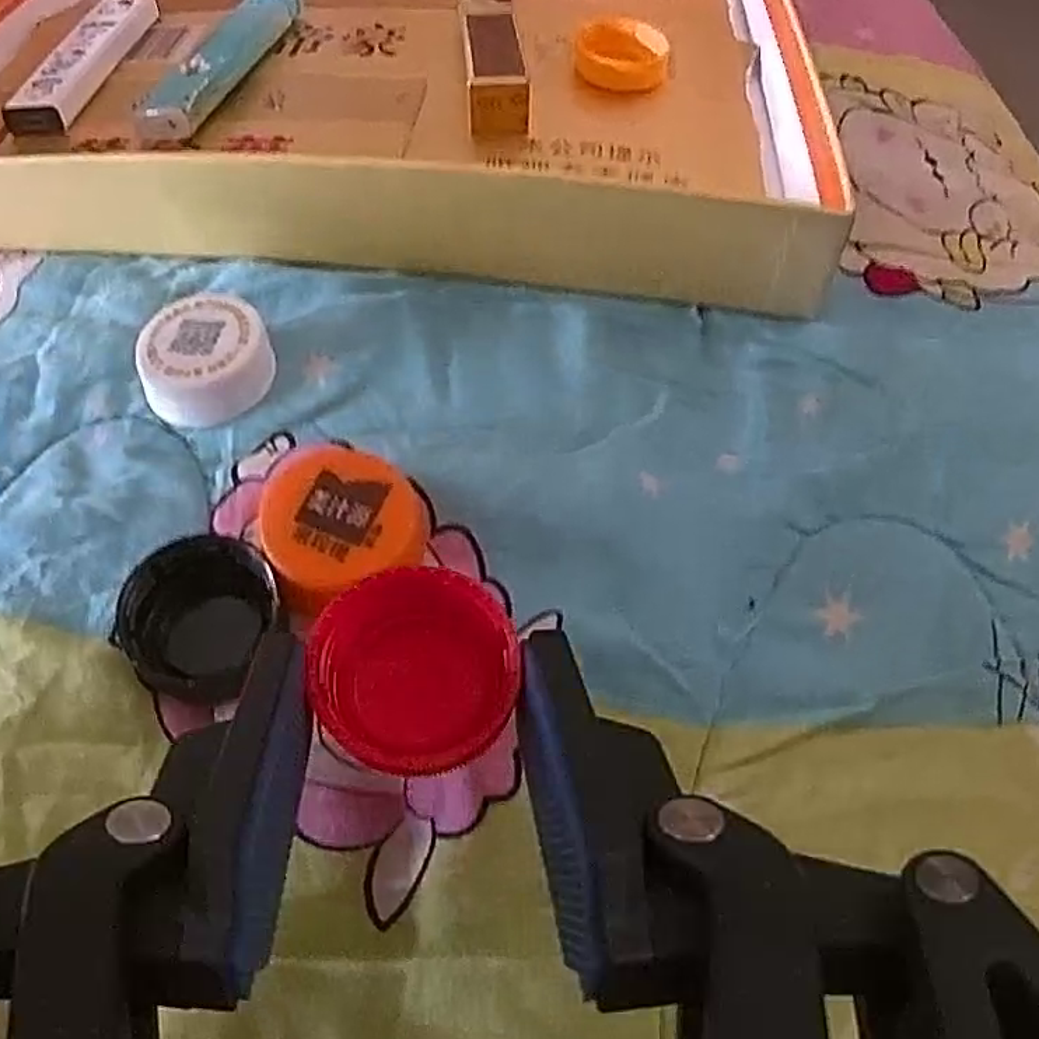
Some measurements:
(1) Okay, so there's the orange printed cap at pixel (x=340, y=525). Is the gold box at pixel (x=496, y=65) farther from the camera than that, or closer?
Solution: farther
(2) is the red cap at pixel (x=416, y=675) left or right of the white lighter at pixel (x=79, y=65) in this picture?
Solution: right
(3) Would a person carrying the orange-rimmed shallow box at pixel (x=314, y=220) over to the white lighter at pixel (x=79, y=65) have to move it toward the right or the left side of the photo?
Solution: left
